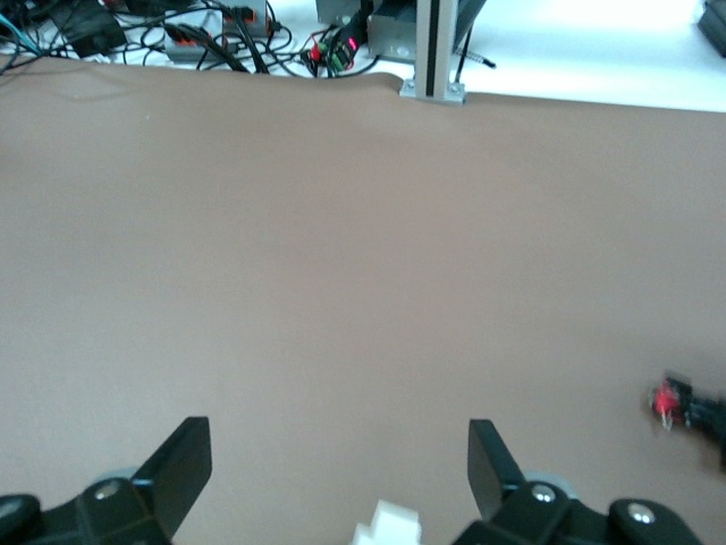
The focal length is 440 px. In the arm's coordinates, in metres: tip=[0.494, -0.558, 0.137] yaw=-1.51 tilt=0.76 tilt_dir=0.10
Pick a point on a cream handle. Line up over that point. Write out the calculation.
Cream handle: at (385, 527)
Spot straight below the gripper: (362, 517)
Offset right in the image ≈ 0.014 m
Offset up in the image ≈ -0.009 m
Image right, in the arm's axes = (cos(yaw), sin(yaw)) = (cos(-1.51), sin(-1.51)) = (0.061, -0.998)
Image up, in the arm's axes = (-sin(yaw), cos(yaw)) = (0.998, 0.061)
Move = offset right × image right + offset up × image up = 0.014 × (0.061, -0.998) + (-0.009) × (0.998, 0.061) = (-0.008, -0.015) m
Target = tip + move = (0.494, -0.558) + (-0.008, -0.015) = (0.486, -0.573) m
Length of the move = √((-0.008)² + (-0.015)²) = 0.017 m
Lined up to begin with (within 0.02 m)? 0.017 < 0.02, so yes
